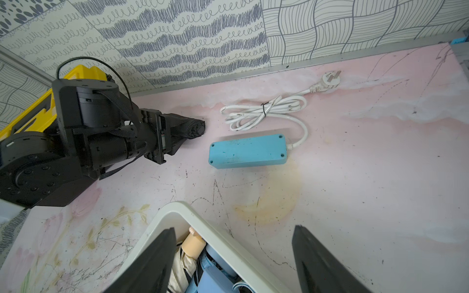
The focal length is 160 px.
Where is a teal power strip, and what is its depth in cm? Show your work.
Location: (261, 151)
Edges: (209, 155), (286, 148)
Apparent span = √((286 − 209)² + (155 − 148)²) = 77 px
Actual span ≈ 15.8 cm
Distance from the camera = focal length × actual span / apparent span = 160 × 15.8 / 77 = 32.8 cm
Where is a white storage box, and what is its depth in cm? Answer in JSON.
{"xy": [176, 215], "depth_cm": 20.9}
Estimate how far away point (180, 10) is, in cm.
35.5
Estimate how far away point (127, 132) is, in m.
0.271
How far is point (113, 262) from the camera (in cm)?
36.7
